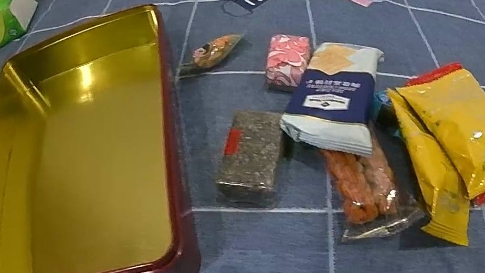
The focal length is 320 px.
<question>Which side of the small candy packet at (211,53), right or left from the camera's view, is farther from the pale blue cracker pack for a hand to reach in?
(A) right
(B) left</question>
<answer>(B) left</answer>
<question>Which way, right or left, would the small candy packet at (211,53) travel in the picture if someone kicked it straight at the pale blue cracker pack?
(A) right
(B) left</question>
<answer>(A) right</answer>
<question>Using top-left origin pixel coordinates, which of the pink wrapped block at (287,61) or the dark speckled block at (250,160) has the maximum vertical coordinate?
(A) the pink wrapped block
(B) the dark speckled block</question>
<answer>(B) the dark speckled block</answer>
